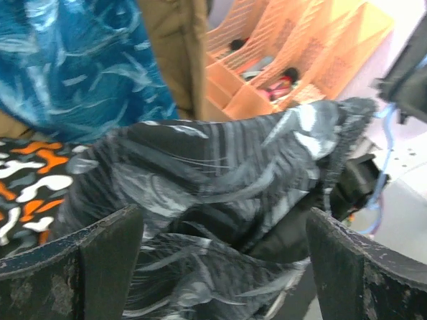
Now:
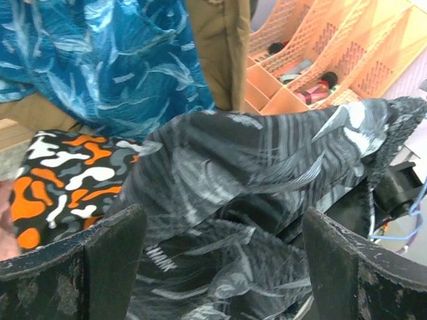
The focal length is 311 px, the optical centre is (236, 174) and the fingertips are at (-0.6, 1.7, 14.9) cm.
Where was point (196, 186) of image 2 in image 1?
[144, 200]
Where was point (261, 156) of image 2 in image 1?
[209, 166]
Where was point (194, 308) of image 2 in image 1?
out of view
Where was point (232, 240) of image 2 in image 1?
[188, 251]
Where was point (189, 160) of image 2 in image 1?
[131, 174]
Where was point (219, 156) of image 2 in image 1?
[164, 168]
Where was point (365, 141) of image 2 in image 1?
[317, 144]
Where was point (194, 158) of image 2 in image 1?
[137, 173]
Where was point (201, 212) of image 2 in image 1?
[152, 227]
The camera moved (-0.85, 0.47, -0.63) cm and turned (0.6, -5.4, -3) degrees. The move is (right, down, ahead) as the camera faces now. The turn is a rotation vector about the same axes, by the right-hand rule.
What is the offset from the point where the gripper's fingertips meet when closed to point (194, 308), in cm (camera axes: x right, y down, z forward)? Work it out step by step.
Match in image 1: out of view, so can't triangulate
Depth ≈ 22.6 cm
Right of the camera = (x − centre x) × depth ÷ focal length = (194 − 236) × 22.6 ÷ 311 = -3.1 cm
Down from the camera = (y − centre y) × depth ÷ focal length = (308 − 174) × 22.6 ÷ 311 = 9.7 cm
Offset = (right, down, depth) − fingertips = (-3.1, 9.7, 22.6) − (-0.6, 1.7, 14.9) = (-2.5, 8.0, 7.7) cm
Between the fingers? no
